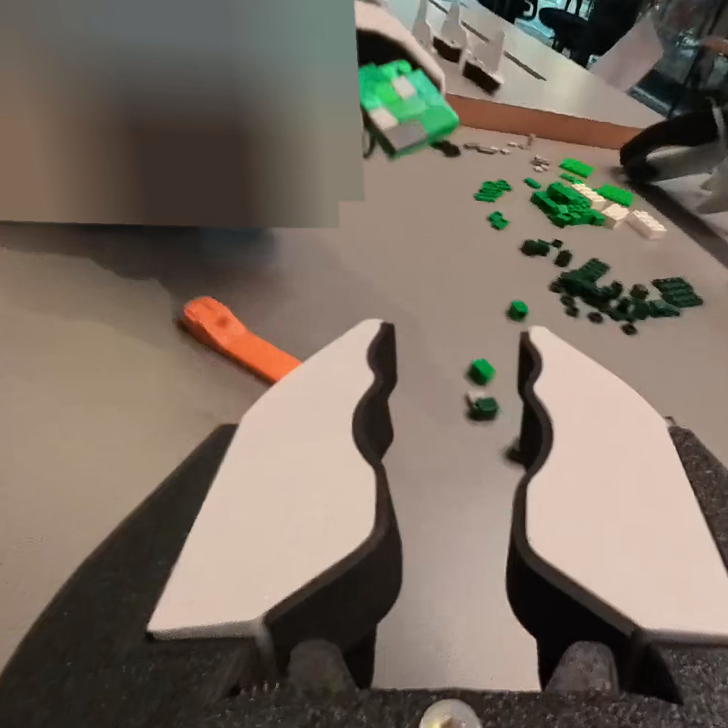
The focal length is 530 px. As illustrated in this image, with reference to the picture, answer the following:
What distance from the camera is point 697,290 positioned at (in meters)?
0.372

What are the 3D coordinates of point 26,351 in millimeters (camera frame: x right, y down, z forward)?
(-127, -5, 234)

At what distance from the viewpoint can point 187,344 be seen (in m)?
0.249

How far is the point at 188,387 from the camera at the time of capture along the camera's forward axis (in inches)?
9.04

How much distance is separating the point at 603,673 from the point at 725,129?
0.570 meters

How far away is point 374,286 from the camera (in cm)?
30.4

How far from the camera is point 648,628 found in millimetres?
57

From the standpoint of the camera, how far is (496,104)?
0.550 metres

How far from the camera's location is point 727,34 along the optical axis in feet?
12.543

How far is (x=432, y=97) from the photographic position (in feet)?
0.631

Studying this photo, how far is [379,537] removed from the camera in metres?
0.073

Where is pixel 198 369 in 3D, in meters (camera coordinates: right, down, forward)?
(-0.066, 0.003, 0.238)

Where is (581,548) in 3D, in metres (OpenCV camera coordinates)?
(0.030, 0.025, 0.067)
